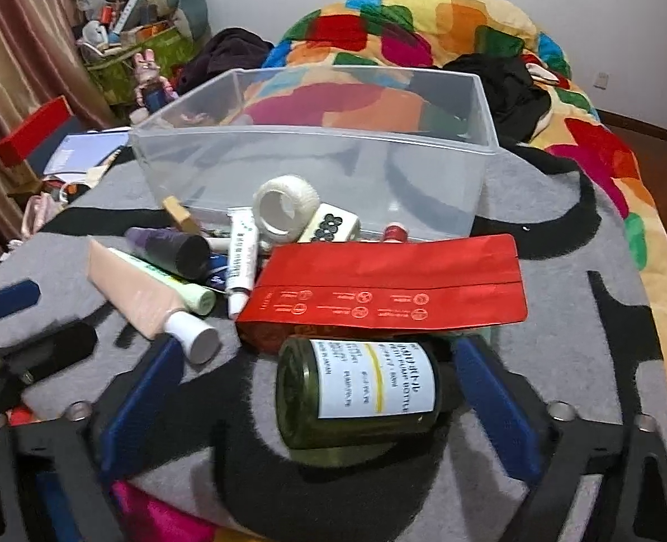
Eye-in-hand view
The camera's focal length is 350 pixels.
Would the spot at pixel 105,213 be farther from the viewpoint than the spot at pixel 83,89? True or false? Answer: False.
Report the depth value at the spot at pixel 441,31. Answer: 0.694 m.
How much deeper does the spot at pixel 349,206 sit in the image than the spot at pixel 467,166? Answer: 0.045 m.
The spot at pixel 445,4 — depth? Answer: 0.658 m.
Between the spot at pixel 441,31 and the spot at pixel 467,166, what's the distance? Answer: 0.787 m.
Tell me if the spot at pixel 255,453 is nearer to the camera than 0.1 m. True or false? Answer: False.
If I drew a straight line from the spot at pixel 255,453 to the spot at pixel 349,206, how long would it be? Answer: 0.151 m.
